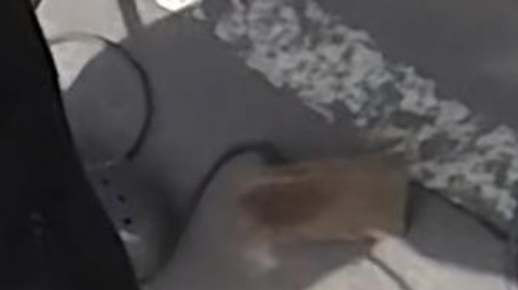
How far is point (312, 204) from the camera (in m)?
1.021
